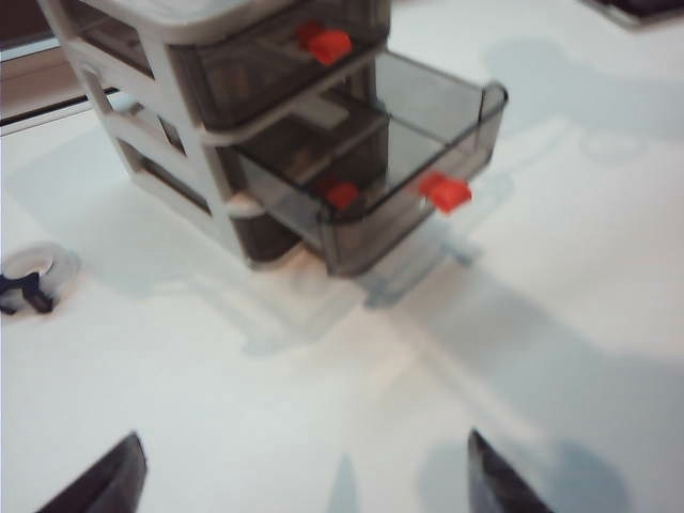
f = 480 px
The image puts the point at 297,48 at a depth of 22.9 centimetres.
Going straight from the point at 297,48 to the point at 592,434 covers 22.4 centimetres.
The depth of the point at 198,319 is 28.4 centimetres.
Depth comparison of the point at 230,145 and the point at 406,295: the farther is the point at 406,295.
Between the point at 230,145 and the point at 280,377, the distance is 12.1 centimetres.
The z-distance from the camera to the point at 592,434 is 22.2 centimetres.
